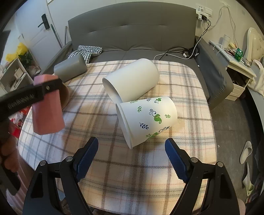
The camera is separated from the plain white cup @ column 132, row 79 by 16.7 centimeters.
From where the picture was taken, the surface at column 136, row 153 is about 15.9 centimeters away.
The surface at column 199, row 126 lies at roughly 17.0 centimeters from the camera.
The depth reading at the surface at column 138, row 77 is 17.1 centimeters.
